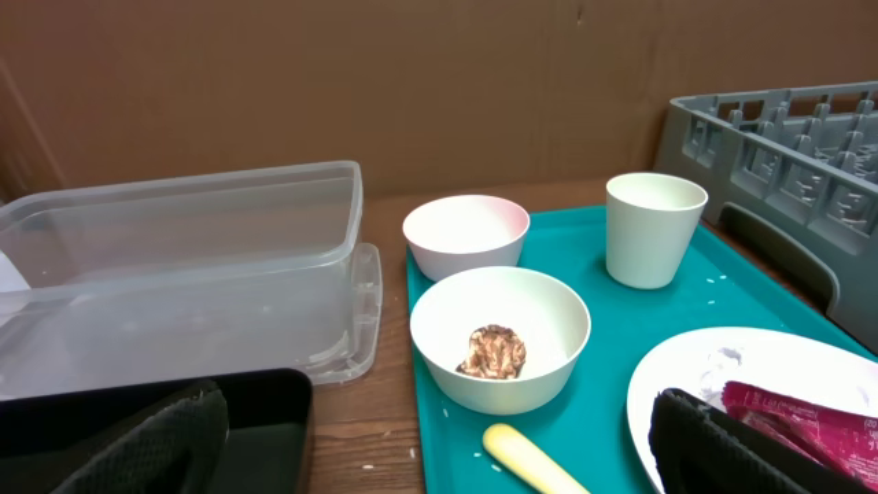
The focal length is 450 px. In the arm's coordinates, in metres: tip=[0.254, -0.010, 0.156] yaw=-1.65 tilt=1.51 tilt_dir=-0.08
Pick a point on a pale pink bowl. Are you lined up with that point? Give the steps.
Pale pink bowl: at (464, 231)
Spot straight below the gripper: below the picture
Offset right in the picture ≈ 0.017 m
Offset up in the picture ≈ 0.351 m
Picture right, in the arm's axes = (cos(yaw), sin(yaw)) = (cos(-1.65), sin(-1.65)) = (-0.079, -0.997)
Picture up, in the arm's axes = (-sin(yaw), cos(yaw)) = (0.997, -0.079)
Move = offset right × picture right + offset up × picture up = 0.017 × (-0.079, -0.997) + 0.351 × (0.997, -0.079) = (0.349, -0.045) m
Goal = tip + move = (0.254, -0.010) + (0.349, -0.045) = (0.603, -0.055) m
Distance to move = √(0.349² + (-0.045)²) = 0.352 m
Lined up (within 0.02 m)? 0.352 ≥ 0.02, so no
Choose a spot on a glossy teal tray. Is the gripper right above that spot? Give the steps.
Glossy teal tray: at (578, 427)
Spot straight below the gripper: below the picture
Offset right in the picture ≈ 0.078 m
Offset up in the picture ≈ 0.118 m
Picture right, in the arm's axes = (cos(yaw), sin(yaw)) = (cos(-1.65), sin(-1.65)) = (-0.079, -0.997)
Picture up, in the arm's axes = (-sin(yaw), cos(yaw)) = (0.997, -0.079)
Move = offset right × picture right + offset up × picture up = 0.078 × (-0.079, -0.997) + 0.118 × (0.997, -0.079) = (0.111, -0.087) m
Goal = tip + move = (0.254, -0.010) + (0.111, -0.087) = (0.365, -0.097) m
Distance to move = √(0.111² + (-0.087)²) = 0.141 m
Lined up (within 0.02 m)? 0.141 ≥ 0.02, so no
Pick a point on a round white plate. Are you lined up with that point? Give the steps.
Round white plate: at (775, 361)
Spot straight below the gripper: below the picture
Offset right in the picture ≈ 0.215 m
Offset up in the picture ≈ 0.150 m
Picture right, in the arm's axes = (cos(yaw), sin(yaw)) = (cos(-1.65), sin(-1.65)) = (-0.079, -0.997)
Picture up, in the arm's axes = (-sin(yaw), cos(yaw)) = (0.997, -0.079)
Move = offset right × picture right + offset up × picture up = 0.215 × (-0.079, -0.997) + 0.150 × (0.997, -0.079) = (0.133, -0.226) m
Goal = tip + move = (0.254, -0.010) + (0.133, -0.226) = (0.387, -0.236) m
Distance to move = √(0.133² + (-0.226)²) = 0.262 m
Lined up (within 0.02 m)? 0.262 ≥ 0.02, so no
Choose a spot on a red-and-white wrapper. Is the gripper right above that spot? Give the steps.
Red-and-white wrapper: at (830, 434)
Spot straight below the gripper: below the picture
Offset right in the picture ≈ 0.181 m
Offset up in the picture ≈ 0.074 m
Picture right, in the arm's axes = (cos(yaw), sin(yaw)) = (cos(-1.65), sin(-1.65)) = (-0.079, -0.997)
Picture up, in the arm's axes = (-sin(yaw), cos(yaw)) = (0.997, -0.079)
Move = offset right × picture right + offset up × picture up = 0.181 × (-0.079, -0.997) + 0.074 × (0.997, -0.079) = (0.059, -0.186) m
Goal = tip + move = (0.254, -0.010) + (0.059, -0.186) = (0.313, -0.196) m
Distance to move = √(0.059² + (-0.186)²) = 0.195 m
Lined up (within 0.02 m)? 0.195 ≥ 0.02, so no
